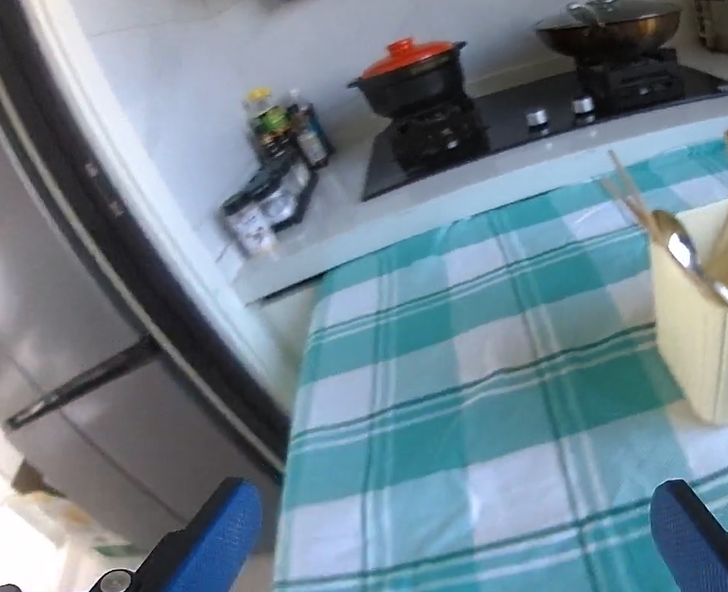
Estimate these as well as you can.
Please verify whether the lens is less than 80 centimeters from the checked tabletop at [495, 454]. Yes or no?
Yes.
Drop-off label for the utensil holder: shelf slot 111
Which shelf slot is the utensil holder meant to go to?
The utensil holder should go to shelf slot 111.
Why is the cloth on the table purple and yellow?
It isn't; the cloth is green and white with darker lines.
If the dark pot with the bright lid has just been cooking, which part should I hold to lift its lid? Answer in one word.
Knob
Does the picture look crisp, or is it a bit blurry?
It is a bit blurry, with soft edges on things like the bottles and the stove.
